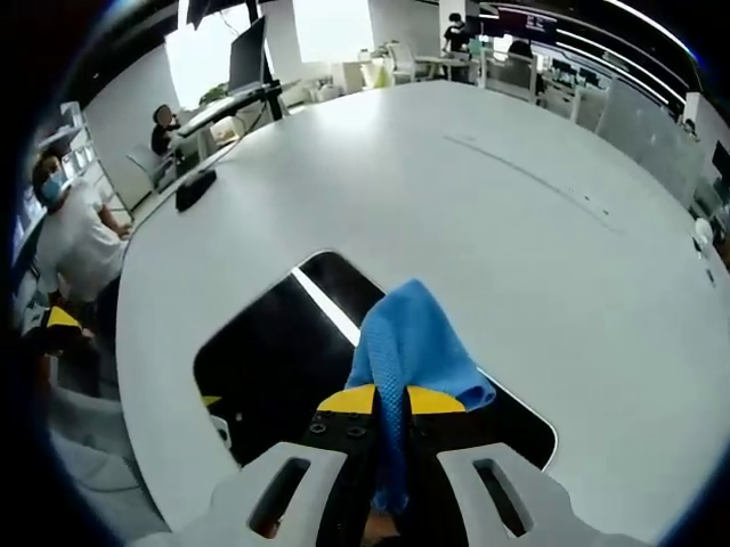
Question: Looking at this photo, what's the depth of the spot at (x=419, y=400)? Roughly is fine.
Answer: The depth is 4 inches.

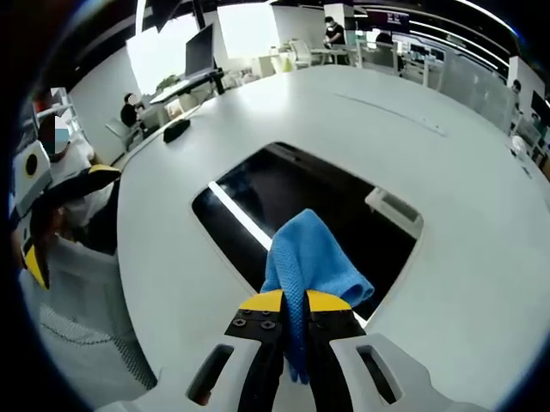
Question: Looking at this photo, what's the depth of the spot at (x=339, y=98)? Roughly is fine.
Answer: The depth is 15 inches.

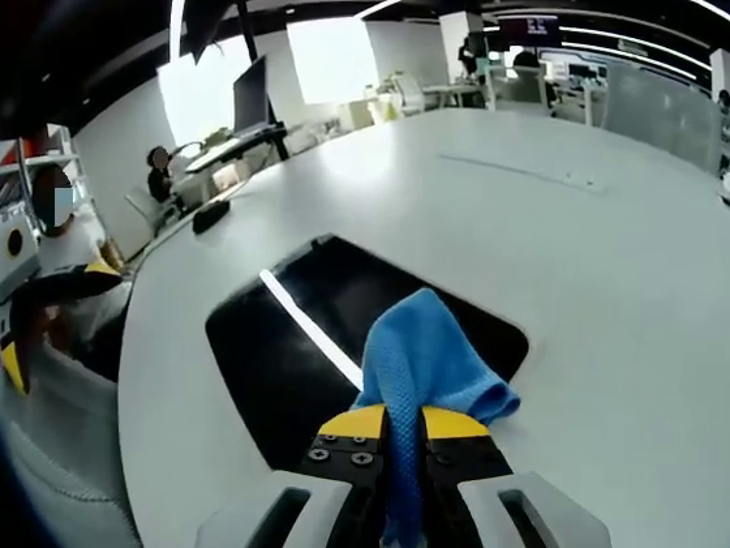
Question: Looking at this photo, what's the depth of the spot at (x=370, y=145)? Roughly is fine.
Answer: The depth is 23 inches.

